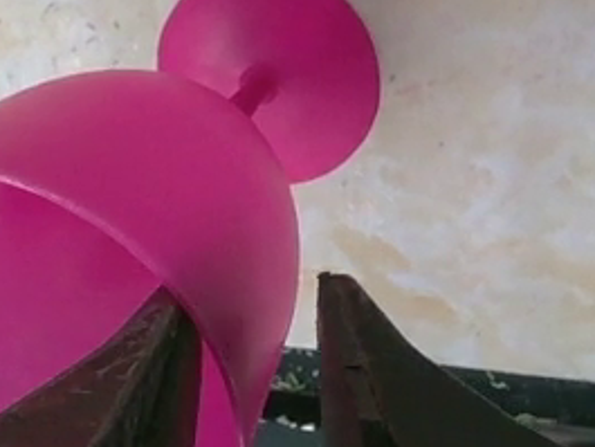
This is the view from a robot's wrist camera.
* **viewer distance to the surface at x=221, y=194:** 14.7 centimeters
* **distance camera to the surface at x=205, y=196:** 14.3 centimeters
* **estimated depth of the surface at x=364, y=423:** 8.6 centimeters
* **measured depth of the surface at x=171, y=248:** 12.9 centimeters
